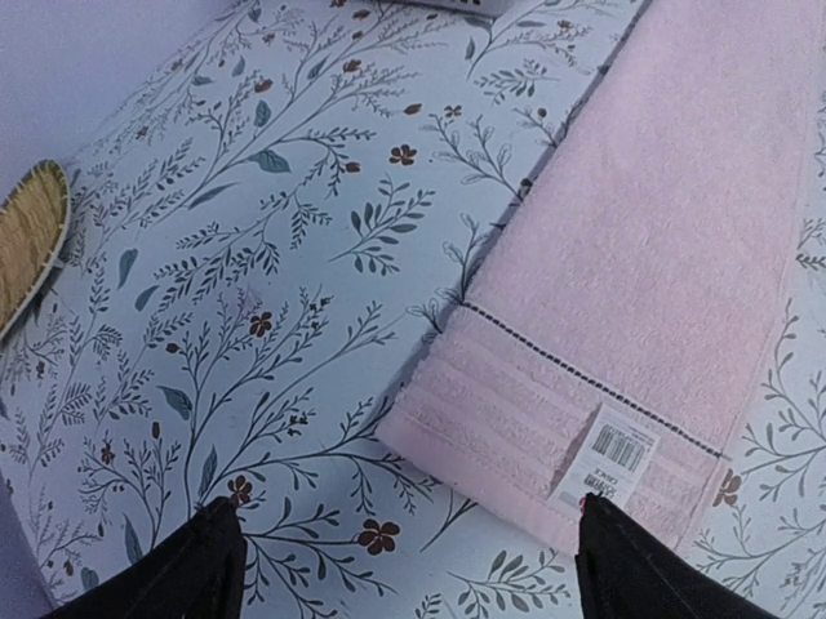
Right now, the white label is 121 millimetres from the gripper tips.
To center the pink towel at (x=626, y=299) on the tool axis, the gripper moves 101 millimetres to the right and 8 millimetres up.
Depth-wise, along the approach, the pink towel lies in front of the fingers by 109 millimetres.
